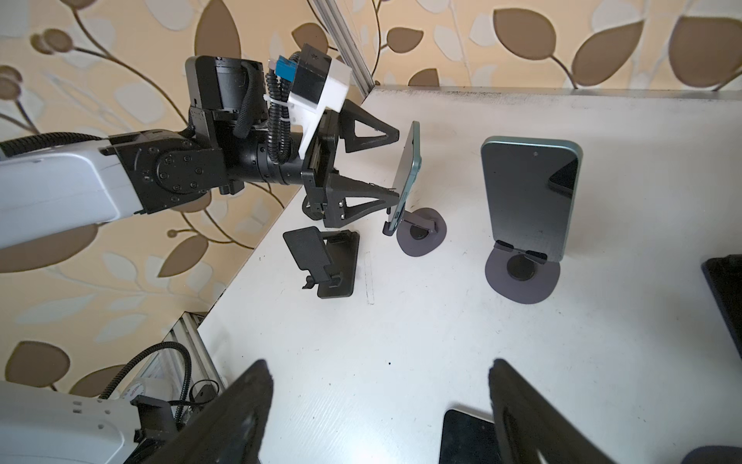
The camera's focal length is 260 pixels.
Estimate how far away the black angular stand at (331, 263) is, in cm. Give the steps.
Actual size ≈ 10.5 cm
Opposite edges: (294, 260), (356, 266)
Apparent size = √((356 − 294)² + (266 − 260)²) = 62 px
Depth = focal length × actual size / apparent size = 260 × 10.5 / 62 = 44.0 cm
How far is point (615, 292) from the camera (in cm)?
28.7
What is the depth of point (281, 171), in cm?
28.7
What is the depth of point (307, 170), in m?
0.259
